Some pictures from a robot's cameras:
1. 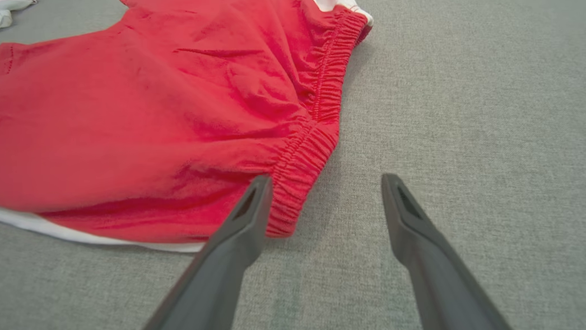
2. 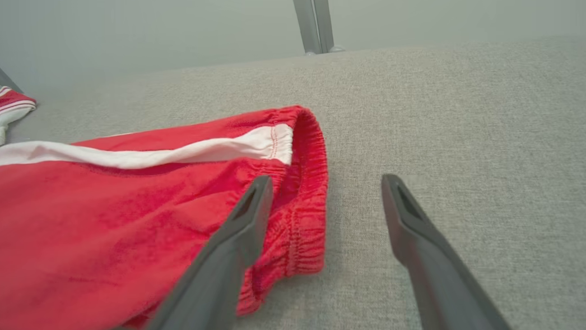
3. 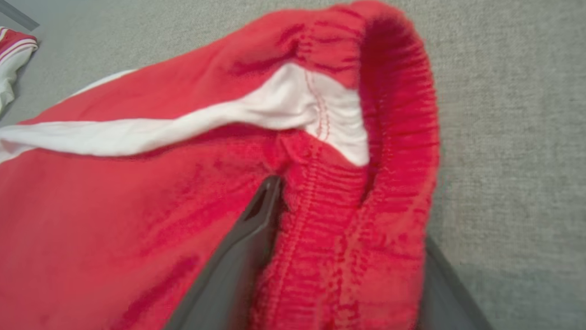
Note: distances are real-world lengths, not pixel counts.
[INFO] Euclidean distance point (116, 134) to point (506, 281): 6.8 in
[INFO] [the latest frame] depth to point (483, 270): 2.9 in
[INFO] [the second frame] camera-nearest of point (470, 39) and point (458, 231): Point (458, 231)
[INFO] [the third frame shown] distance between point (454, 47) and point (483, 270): 3.1 in
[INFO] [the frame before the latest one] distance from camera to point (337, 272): 5.5 in
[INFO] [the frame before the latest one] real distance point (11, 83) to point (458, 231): 44.3 in
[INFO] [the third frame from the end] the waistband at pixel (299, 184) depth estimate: 5.2 in
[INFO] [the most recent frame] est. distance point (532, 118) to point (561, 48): 1.1 in
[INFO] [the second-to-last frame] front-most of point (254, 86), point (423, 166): Point (423, 166)
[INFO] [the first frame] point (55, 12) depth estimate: 12.8 in
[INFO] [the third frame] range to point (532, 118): 3.1 in
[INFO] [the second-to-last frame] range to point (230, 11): 22.0 in
